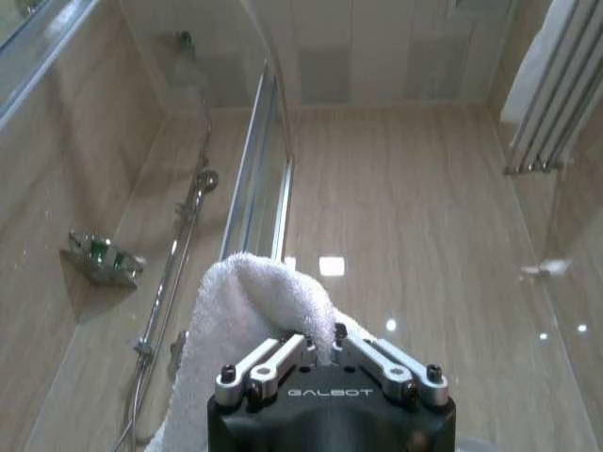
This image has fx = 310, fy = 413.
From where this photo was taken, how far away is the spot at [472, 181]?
About 1.456 meters.
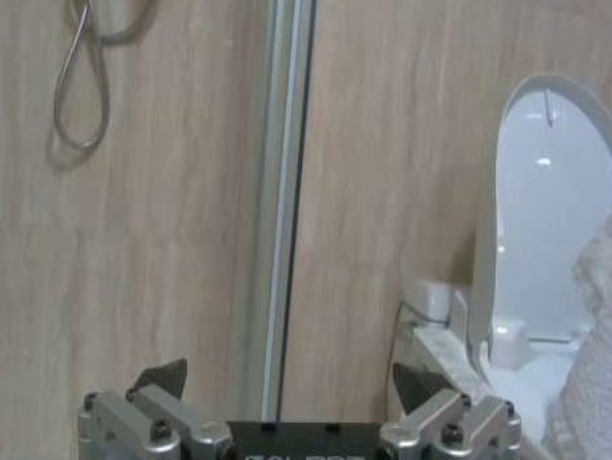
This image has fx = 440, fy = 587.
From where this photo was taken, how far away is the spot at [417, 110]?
About 1.174 meters.
